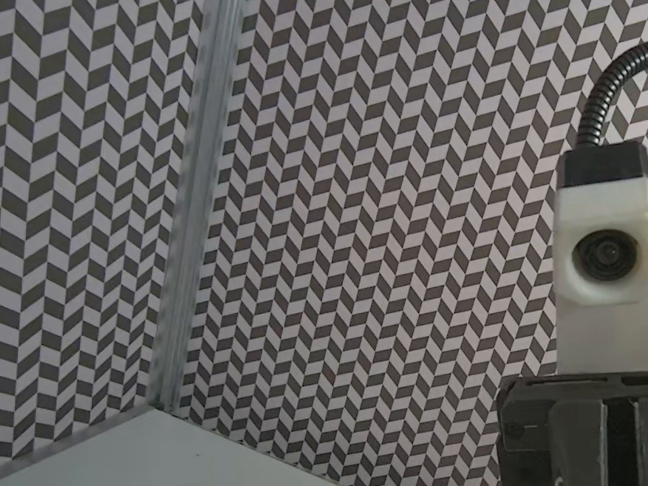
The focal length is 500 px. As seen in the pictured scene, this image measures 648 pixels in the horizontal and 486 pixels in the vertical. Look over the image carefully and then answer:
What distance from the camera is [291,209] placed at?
82.7 cm

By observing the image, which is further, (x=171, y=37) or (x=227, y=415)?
(x=227, y=415)

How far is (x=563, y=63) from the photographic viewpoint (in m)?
0.634

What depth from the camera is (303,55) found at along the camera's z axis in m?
0.795

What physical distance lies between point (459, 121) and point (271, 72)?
271mm

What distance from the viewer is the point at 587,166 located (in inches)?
5.92

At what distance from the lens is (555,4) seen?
0.636m

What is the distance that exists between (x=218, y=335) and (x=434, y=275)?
1.205ft

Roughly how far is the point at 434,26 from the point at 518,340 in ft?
1.372

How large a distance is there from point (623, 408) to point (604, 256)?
0.172 ft

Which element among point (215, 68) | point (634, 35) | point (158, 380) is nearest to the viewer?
point (634, 35)

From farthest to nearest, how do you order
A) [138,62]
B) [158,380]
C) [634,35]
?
1. [158,380]
2. [138,62]
3. [634,35]

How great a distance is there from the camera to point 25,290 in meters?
0.718

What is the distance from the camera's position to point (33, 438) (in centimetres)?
76.8

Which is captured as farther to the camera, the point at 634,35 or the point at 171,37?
the point at 171,37

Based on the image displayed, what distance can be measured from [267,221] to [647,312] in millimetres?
726

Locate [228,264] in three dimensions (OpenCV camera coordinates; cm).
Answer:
(-12.8, 4.0, 88.2)

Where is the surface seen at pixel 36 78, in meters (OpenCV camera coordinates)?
(-0.250, -0.137, 0.671)

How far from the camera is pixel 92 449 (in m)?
0.780

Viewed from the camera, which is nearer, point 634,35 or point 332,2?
point 634,35

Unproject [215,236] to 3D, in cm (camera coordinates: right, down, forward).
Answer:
(-14.4, 0.1, 88.5)

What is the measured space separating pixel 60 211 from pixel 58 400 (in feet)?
0.754

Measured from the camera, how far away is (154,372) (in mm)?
912
